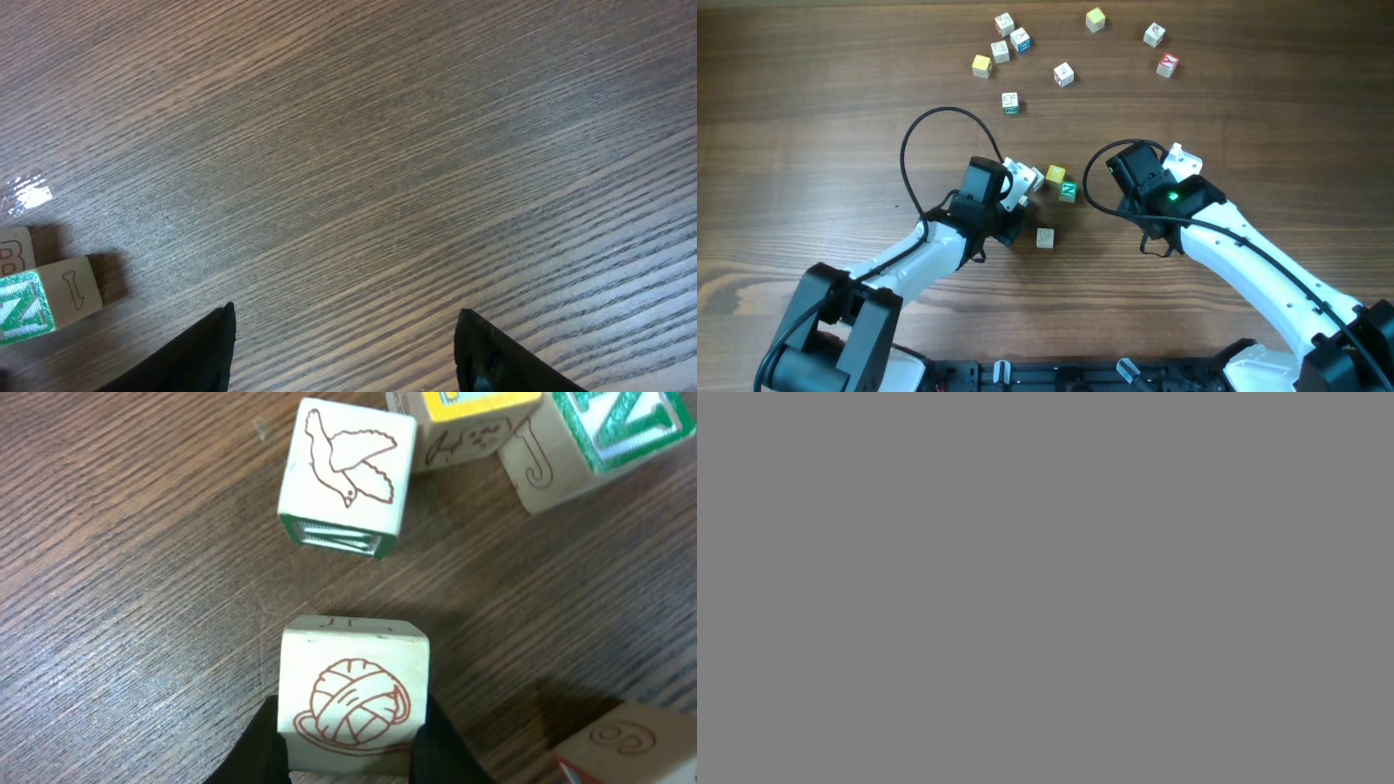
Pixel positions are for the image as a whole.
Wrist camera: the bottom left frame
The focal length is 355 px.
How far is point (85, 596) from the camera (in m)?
0.109
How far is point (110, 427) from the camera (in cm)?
11.5
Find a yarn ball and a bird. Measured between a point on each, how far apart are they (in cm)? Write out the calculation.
Yarn ball: at (354, 703), depth ≈ 7.5 cm
Bird: at (348, 459), depth ≈ 8.3 cm
Offset across the image ≈ 5.5 cm
Depth offset = 8.3 - 7.5 = 0.8 cm
Straight-line distance = √(offset across the image² + depth offset²) = √(5.5² + 0.8²) = 5.6 cm
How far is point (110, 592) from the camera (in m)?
0.109
